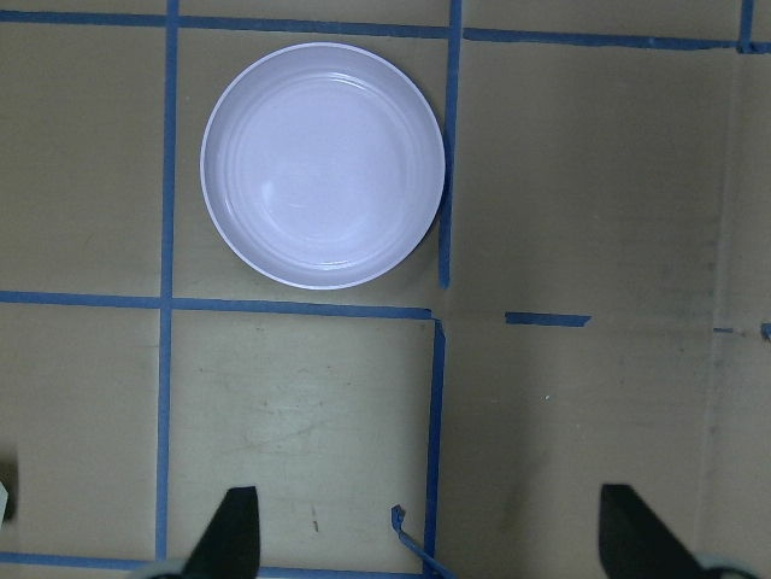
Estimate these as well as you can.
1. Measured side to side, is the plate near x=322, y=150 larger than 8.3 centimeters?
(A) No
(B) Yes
(B) Yes
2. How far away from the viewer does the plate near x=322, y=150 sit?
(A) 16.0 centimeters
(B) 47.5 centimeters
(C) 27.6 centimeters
(B) 47.5 centimeters
